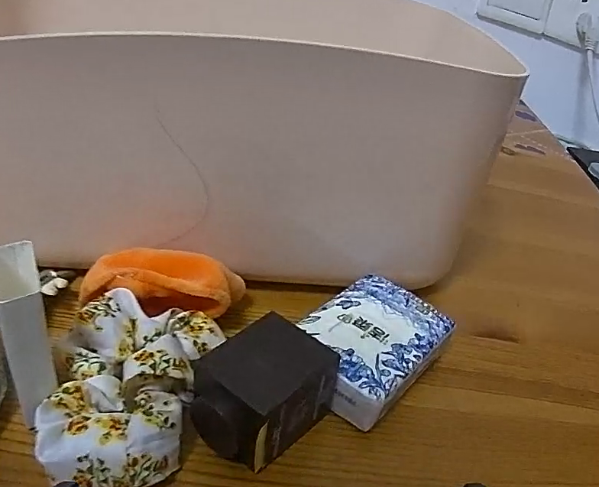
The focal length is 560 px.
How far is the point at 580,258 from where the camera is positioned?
0.341 meters

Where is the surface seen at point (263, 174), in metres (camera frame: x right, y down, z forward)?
(-0.014, -0.027, 0.226)

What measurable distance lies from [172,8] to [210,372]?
0.944 feet

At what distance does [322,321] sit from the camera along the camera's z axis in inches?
8.61

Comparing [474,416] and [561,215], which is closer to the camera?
[474,416]

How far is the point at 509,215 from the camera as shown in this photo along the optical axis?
0.373 meters

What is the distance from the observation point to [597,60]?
24.82 inches

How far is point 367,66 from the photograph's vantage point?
19.8 centimetres

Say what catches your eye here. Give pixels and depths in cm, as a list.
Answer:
- tall white box [25,332]: 16.1 cm
- beige bin [199,141]: 21.4 cm
- blue-and-white packet [379,347]: 20.9 cm
- orange pouch [161,274]: 21.9 cm
- dark cube box [268,389]: 17.3 cm
- floral scrunchie [123,404]: 17.8 cm

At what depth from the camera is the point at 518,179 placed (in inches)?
17.00

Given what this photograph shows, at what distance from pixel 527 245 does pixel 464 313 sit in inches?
3.99

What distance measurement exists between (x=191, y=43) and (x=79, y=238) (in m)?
0.104

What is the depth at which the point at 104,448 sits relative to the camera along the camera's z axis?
16.0 cm

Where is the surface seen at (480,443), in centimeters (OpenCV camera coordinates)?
(7.1, 7.5, 20.5)

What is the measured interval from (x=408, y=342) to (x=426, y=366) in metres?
0.020

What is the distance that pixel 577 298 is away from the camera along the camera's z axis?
0.302 metres

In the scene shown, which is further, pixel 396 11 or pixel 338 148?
pixel 396 11

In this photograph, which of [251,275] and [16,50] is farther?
[251,275]
